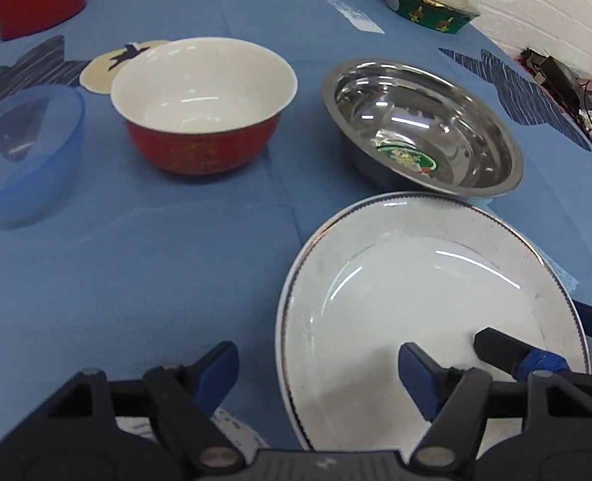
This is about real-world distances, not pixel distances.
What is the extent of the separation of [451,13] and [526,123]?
22.4 cm

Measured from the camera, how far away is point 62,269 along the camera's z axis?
6.83 inches

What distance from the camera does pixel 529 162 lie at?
30.5 cm

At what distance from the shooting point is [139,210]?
0.666 feet

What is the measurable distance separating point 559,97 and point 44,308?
3.081 ft

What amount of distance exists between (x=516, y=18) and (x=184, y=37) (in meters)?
0.735

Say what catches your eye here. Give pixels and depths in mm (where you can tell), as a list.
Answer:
- blue plastic bowl (16, 148)
- green patterned bowl (431, 5): 433 mm
- white plate (417, 277): 194 mm
- steel bowl (422, 128): 264 mm

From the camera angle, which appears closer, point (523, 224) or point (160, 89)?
point (160, 89)

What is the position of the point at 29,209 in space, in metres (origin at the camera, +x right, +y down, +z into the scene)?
(-0.170, -0.022, 0.189)

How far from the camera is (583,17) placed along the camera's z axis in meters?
0.606

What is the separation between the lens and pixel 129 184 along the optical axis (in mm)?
212

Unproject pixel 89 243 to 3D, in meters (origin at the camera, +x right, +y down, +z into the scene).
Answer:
(-0.117, 0.000, 0.185)

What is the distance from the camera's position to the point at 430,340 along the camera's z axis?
17.6 cm

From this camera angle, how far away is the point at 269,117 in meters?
0.181

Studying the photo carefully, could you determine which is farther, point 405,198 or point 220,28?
point 220,28

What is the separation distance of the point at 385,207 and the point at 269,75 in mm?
114

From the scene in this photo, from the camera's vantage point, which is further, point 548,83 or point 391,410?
point 548,83

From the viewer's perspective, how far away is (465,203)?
200 millimetres
